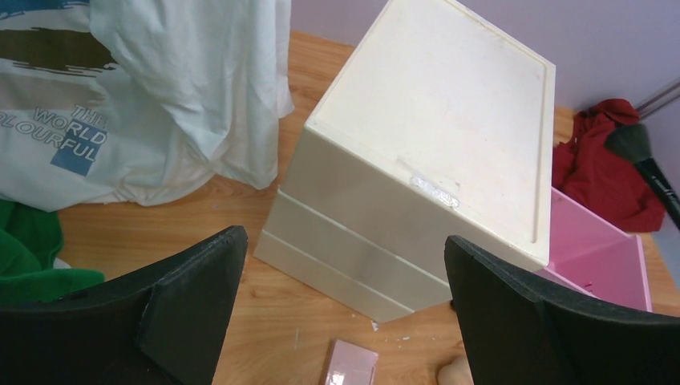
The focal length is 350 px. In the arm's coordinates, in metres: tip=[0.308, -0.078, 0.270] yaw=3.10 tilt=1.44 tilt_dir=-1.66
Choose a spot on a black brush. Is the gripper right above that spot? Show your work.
Black brush: pixel (626, 143)
Going straight down, the gripper lands at: (262, 338)
Gap right in the image ~ 0.305 m
Gap up in the image ~ 0.169 m
Image right, in the arm's axes = (cos(yaw), sin(yaw)) = (cos(3.10), sin(3.10)) = (-0.999, 0.042)
Image up, in the arm's axes = (-sin(yaw), cos(yaw)) = (-0.042, -0.999)
Move = gap right * image right + gap up * image up = 0.305 * (-0.999, 0.042) + 0.169 * (-0.042, -0.999) = (-0.312, -0.156) m
New position = tip + move = (0.308, -0.078) + (-0.312, -0.156) = (-0.004, -0.234) m
Distance to move = sqrt((-0.312)**2 + (-0.156)**2) = 0.349 m
Lined up (within 0.02 m)? 0.349 >= 0.02, so no
